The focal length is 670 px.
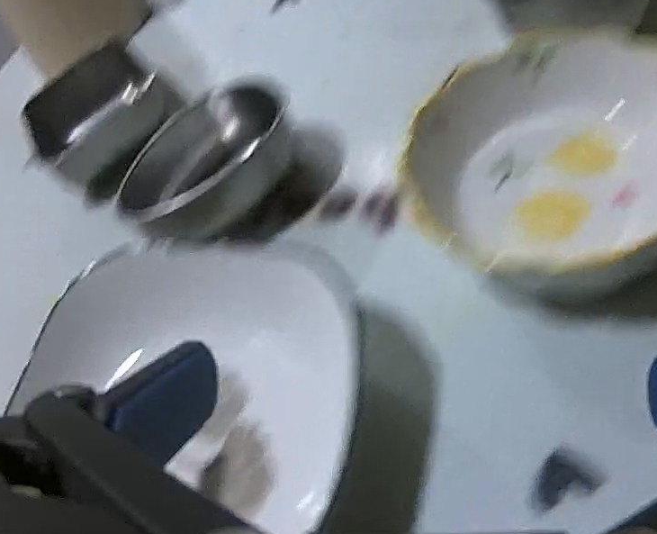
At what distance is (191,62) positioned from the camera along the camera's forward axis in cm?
55.7

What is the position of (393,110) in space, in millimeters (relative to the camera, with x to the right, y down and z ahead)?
(40, -97, 409)

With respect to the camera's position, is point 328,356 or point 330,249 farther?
point 330,249

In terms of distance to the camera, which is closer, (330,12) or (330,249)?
(330,249)

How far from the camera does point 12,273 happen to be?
47.2 cm

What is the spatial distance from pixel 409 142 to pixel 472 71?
0.058 metres

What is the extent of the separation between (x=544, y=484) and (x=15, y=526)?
219 millimetres

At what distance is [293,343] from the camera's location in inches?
10.86

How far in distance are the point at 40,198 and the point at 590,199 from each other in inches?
16.66

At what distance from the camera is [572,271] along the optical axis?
0.791 ft

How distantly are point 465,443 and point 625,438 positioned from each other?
0.064 meters

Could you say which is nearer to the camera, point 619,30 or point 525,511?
point 525,511

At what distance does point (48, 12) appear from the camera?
0.552 m

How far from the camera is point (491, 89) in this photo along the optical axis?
1.117 feet

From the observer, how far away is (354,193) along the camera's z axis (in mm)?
376

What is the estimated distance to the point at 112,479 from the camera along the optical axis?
7.3 centimetres

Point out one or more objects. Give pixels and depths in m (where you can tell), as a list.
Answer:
- round steel bowl [211,164]
- yellow-rimmed flowered bowl [571,164]: 0.324 m

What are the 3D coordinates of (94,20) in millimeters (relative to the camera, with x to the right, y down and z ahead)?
(-224, -220, 567)
